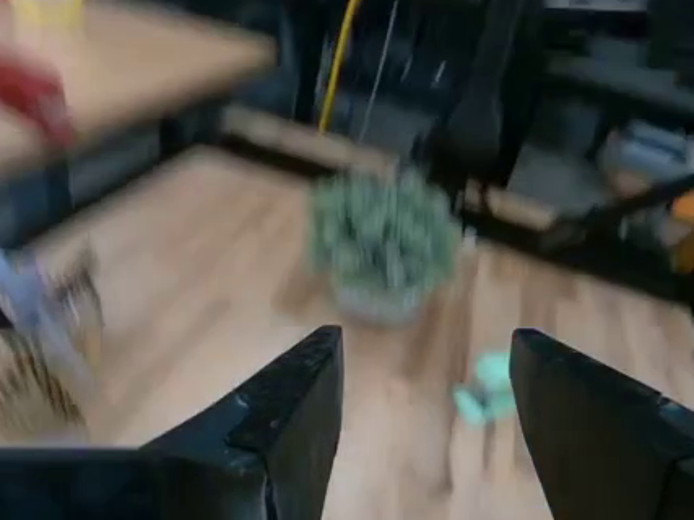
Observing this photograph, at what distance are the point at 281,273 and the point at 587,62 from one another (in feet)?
2.163

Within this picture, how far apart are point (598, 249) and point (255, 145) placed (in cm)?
49.3

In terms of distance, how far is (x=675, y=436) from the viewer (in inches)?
2.36

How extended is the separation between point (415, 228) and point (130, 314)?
25.5 cm

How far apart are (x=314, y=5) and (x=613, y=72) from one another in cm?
124.1

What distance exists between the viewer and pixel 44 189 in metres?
0.562

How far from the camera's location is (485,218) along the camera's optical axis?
708mm

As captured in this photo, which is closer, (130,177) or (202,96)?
(130,177)

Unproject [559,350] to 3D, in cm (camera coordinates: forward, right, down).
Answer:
(9.0, 3.7, 1.6)

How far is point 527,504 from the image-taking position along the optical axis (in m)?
0.377

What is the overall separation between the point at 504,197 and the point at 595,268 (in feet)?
0.562

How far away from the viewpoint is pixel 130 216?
0.577 meters

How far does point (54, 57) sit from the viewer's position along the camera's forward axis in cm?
72.5

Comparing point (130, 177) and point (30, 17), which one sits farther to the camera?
point (30, 17)

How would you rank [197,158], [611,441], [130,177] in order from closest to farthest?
[611,441]
[130,177]
[197,158]

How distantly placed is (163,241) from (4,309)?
0.244 meters

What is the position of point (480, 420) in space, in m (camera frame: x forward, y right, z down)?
(0.430, 0.110, 0.132)

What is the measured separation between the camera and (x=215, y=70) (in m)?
0.832

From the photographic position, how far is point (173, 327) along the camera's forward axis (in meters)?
0.454

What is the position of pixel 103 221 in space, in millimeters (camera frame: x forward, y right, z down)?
(561, -256, -40)

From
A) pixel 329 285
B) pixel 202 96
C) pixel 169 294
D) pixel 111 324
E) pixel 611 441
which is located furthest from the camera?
pixel 202 96

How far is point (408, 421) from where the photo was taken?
0.420m

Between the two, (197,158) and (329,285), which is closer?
(329,285)
